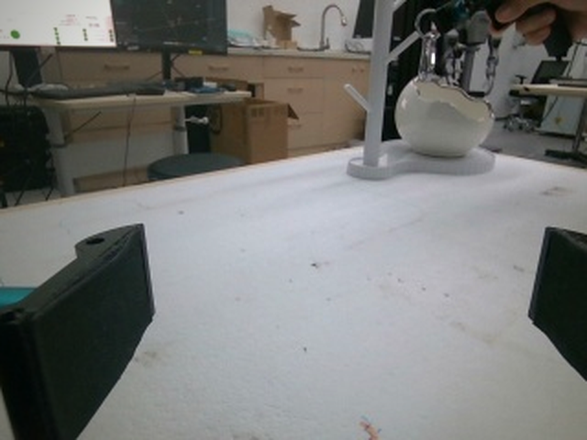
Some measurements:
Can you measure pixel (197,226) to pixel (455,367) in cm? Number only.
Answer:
23.3
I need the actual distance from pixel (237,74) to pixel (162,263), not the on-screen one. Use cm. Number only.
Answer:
247.3
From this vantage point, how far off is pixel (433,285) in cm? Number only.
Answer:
26.2
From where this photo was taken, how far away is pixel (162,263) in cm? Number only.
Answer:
28.3
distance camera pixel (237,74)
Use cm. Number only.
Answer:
254.6
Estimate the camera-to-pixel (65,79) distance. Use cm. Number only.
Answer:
210.7
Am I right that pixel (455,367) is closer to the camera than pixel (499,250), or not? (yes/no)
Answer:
Yes.
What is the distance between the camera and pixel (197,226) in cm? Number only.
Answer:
34.5
